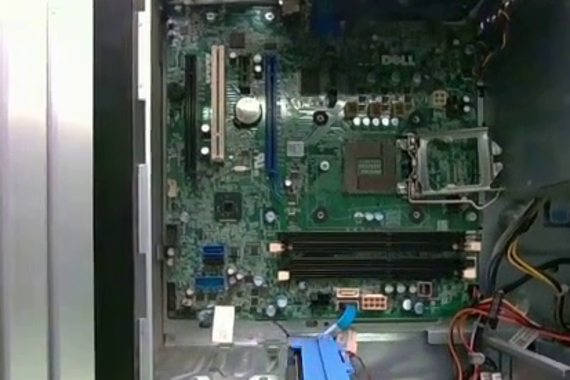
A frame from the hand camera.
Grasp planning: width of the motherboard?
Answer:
24.7 centimeters or so.
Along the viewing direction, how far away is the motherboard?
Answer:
The depth is 42.4 centimeters.
